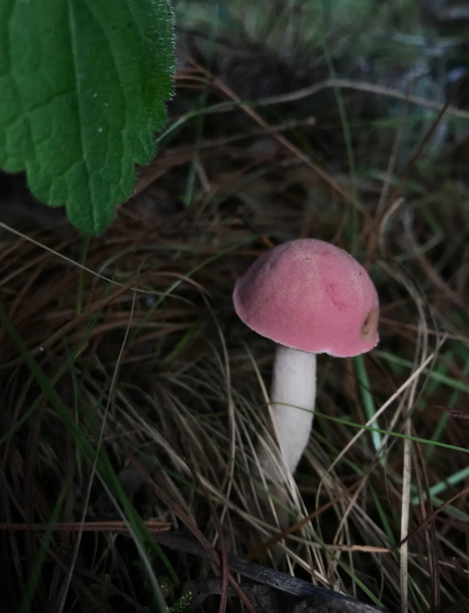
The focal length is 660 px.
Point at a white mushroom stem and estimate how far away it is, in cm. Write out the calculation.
Location: (289, 409)
Edge pixels: (281, 481), (298, 351)
Size in the image = sqrt((298 - 281)**2 + (481 - 351)**2) = 131 px
Physical size ~ 4.3 cm
Depth = focal length * physical size / size in the image = 660 * 4.3 / 131 = 21.7 cm
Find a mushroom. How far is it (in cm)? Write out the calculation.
Location: (304, 328)
Edge pixels: (282, 479), (317, 240)
Size in the image = sqrt((317 - 282)**2 + (479 - 240)**2) = 242 px
Physical size ~ 7.2 cm
Depth = focal length * physical size / size in the image = 660 * 7.2 / 242 = 19.6 cm
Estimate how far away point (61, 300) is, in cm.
22.8
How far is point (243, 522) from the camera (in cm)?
20.9
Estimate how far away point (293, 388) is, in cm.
21.8
